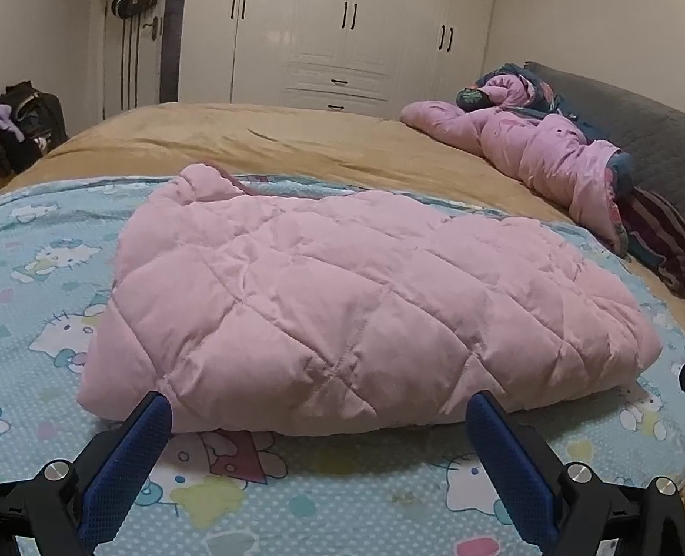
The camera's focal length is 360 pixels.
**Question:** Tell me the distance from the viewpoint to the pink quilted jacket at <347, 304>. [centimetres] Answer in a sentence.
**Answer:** The depth of the pink quilted jacket at <347, 304> is 22.9 cm.

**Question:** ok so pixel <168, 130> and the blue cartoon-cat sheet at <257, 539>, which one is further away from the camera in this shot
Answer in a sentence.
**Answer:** Out of pixel <168, 130> and the blue cartoon-cat sheet at <257, 539>, the one further from the camera is pixel <168, 130>.

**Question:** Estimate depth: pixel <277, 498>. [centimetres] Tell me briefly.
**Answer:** Pixel <277, 498> sits 19.5 cm from the camera.

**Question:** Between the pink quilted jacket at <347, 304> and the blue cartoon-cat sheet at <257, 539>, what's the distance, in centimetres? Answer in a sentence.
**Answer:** The actual distance between the pink quilted jacket at <347, 304> and the blue cartoon-cat sheet at <257, 539> is close to 15.9 cm.

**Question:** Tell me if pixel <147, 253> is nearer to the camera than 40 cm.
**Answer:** yes

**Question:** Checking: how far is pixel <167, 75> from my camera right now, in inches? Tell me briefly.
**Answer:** In camera coordinates, pixel <167, 75> has a depth of 86.6 in.

